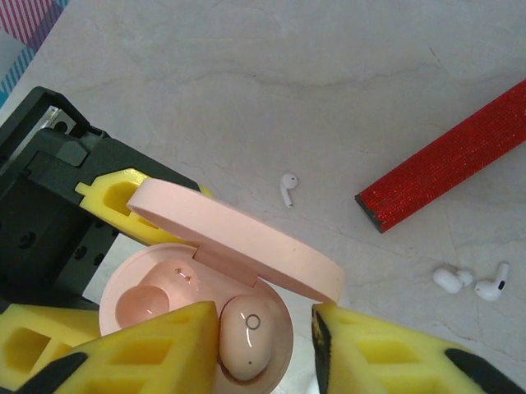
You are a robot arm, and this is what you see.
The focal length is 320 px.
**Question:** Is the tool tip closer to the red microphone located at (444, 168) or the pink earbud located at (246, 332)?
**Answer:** pink earbud

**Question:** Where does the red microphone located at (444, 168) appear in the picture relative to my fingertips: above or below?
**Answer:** above

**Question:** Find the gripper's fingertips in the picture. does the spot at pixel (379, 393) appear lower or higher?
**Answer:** lower

